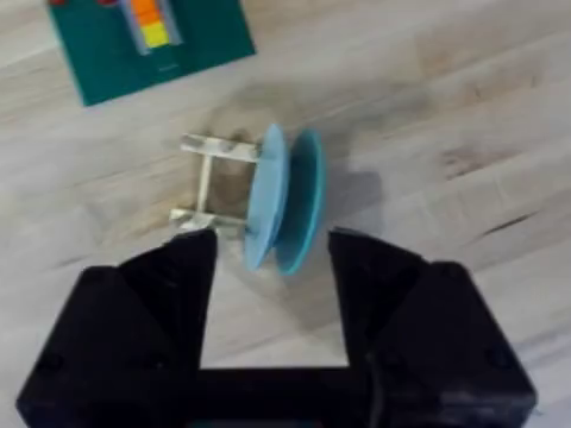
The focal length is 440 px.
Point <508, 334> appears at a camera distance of 42.6 centimetres.
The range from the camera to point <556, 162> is 41.5 centimetres.
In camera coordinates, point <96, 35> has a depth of 37.2 centimetres.
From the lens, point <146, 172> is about 38.9 centimetres away.
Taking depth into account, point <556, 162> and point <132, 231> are 39.7 centimetres apart.
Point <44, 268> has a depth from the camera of 39.0 centimetres.
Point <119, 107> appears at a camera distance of 38.2 centimetres.
